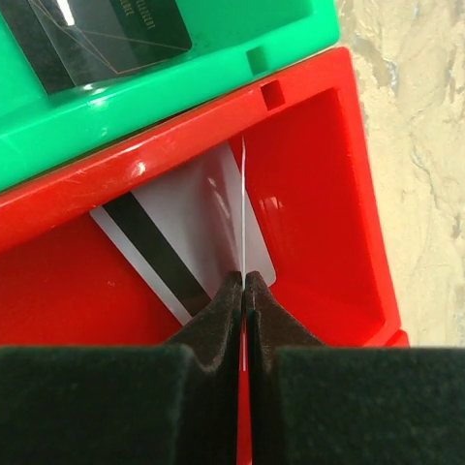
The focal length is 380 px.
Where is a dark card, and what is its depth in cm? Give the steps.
Pixel: (77, 43)
Edges: (21, 46), (190, 46)
Size in the image = 190 − 21 = 169 px
Actual size ≈ 6.4 cm
Depth = focal length × actual size / size in the image = 380 × 6.4 / 169 = 14.4 cm
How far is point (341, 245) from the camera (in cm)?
15.9
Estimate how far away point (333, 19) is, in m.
0.114
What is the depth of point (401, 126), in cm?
26.8
